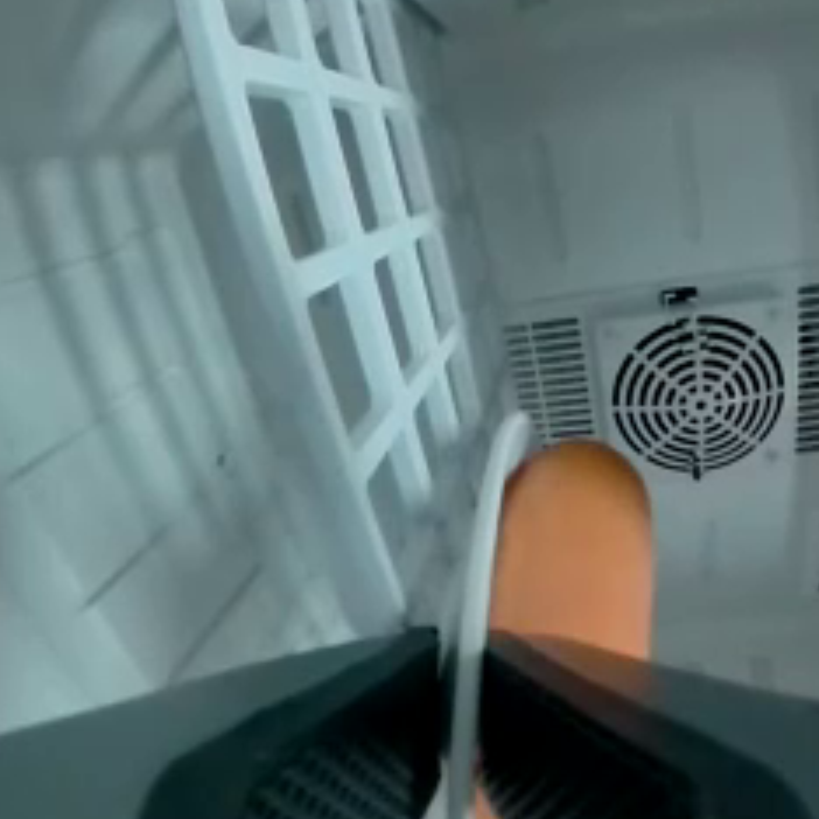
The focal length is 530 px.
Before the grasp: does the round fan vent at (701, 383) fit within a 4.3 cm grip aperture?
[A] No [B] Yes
A

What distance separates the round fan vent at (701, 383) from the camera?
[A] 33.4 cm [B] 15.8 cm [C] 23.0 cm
C

